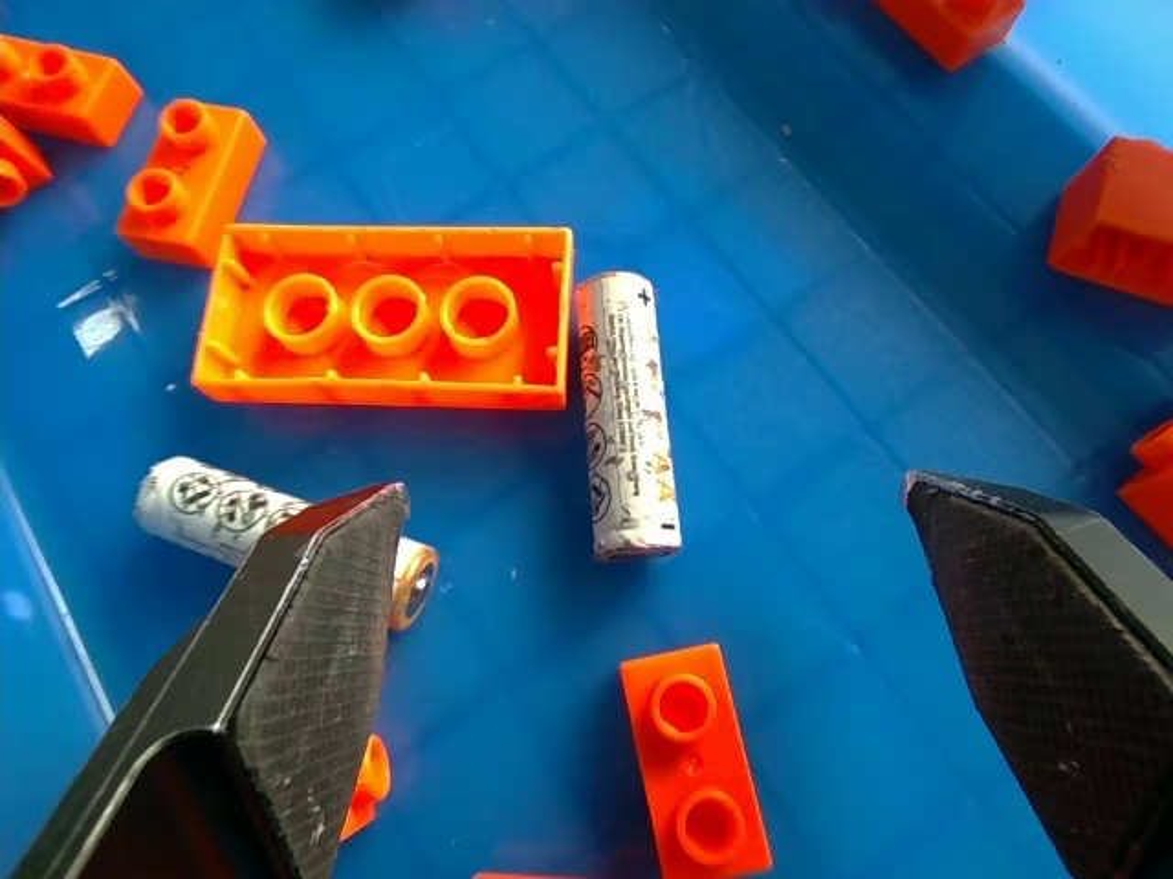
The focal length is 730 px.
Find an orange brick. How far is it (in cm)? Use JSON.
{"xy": [693, 764], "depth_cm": 10.1}
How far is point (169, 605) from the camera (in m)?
0.121
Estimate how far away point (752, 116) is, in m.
0.146
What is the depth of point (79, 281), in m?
0.142
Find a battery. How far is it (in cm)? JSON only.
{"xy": [629, 453], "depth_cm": 11.4}
